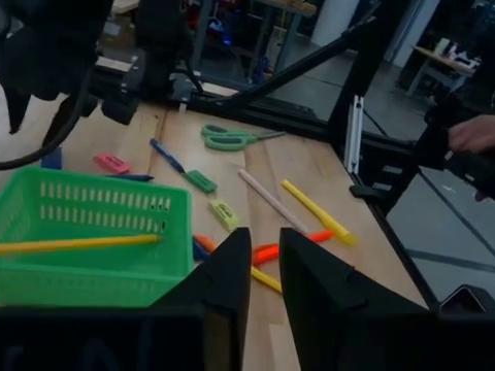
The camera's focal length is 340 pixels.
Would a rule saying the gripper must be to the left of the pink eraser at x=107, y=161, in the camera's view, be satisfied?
no
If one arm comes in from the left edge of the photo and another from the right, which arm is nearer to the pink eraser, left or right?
left
